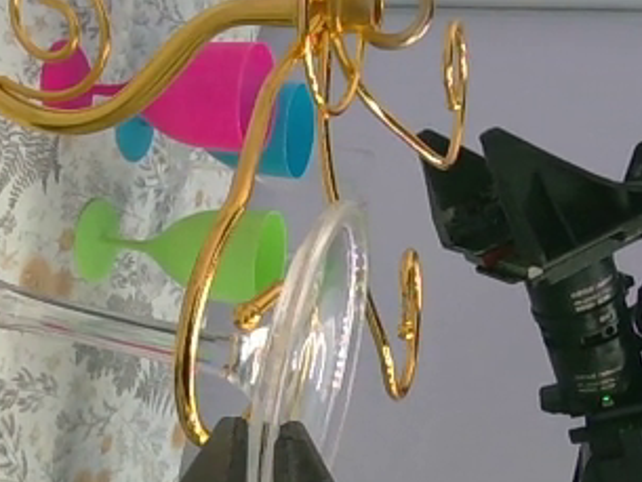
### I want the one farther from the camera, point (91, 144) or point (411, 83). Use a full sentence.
Measured from the camera, the farther of point (91, 144) and point (411, 83) is point (411, 83).

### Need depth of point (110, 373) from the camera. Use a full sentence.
The distance from the camera to point (110, 373) is 0.780m.

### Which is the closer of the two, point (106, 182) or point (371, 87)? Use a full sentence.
For point (106, 182) versus point (371, 87), closer to the camera is point (106, 182).

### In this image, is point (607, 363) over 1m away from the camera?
Nope

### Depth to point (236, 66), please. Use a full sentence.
Point (236, 66) is at a depth of 0.597m.

